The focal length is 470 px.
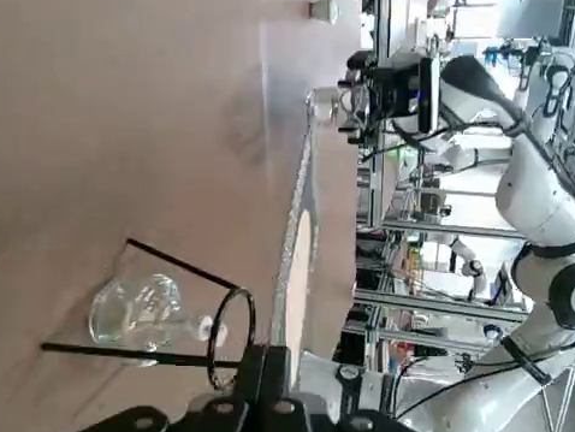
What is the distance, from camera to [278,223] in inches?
32.51

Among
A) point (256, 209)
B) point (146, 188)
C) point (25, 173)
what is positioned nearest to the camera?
point (25, 173)

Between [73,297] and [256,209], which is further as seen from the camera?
[256,209]

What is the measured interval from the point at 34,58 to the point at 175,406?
395 millimetres

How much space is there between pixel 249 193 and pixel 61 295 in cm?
36.4

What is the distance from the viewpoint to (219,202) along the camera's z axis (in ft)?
1.969

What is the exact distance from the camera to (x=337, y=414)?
94.1 centimetres

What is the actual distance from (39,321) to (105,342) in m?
0.067

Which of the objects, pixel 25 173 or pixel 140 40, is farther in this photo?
pixel 140 40

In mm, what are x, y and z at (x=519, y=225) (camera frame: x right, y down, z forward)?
(369, 15, 735)

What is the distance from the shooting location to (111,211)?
0.402 meters

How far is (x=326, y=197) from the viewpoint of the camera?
3.788 ft

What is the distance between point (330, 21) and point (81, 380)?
2.592 feet

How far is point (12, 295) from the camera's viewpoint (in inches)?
12.31

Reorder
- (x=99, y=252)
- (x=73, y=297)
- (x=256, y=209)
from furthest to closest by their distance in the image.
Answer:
(x=256, y=209) > (x=99, y=252) > (x=73, y=297)

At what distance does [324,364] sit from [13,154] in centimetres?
83.1

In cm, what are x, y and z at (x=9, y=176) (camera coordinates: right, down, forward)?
(-18.0, -2.6, 30.3)

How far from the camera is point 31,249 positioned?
32.6 centimetres

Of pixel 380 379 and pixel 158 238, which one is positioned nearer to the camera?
pixel 158 238

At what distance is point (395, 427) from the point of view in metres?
0.101

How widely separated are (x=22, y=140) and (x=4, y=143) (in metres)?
0.015

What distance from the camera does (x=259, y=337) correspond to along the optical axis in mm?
790

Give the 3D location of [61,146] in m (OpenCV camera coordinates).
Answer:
(-0.165, -0.051, 0.343)
